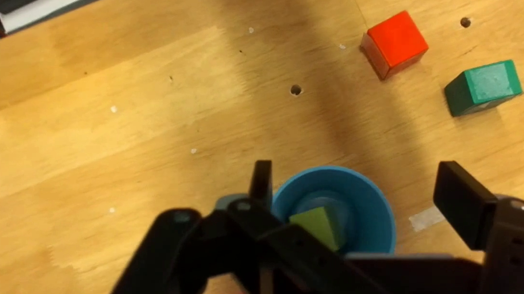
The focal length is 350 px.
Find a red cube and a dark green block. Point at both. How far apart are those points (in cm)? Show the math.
Red cube: at (395, 46), depth ≈ 28.1 cm
Dark green block: at (487, 84), depth ≈ 26.1 cm
Difference across the image ≈ 7.1 cm
Depth difference = 28.1 − 26.1 = 2.0 cm
Total distance = √(difference across the image² + depth difference²) = √(7.1² + 2.0²) = 7.4 cm
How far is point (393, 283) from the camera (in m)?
0.087
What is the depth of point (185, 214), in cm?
10.9
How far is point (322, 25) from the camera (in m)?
0.317
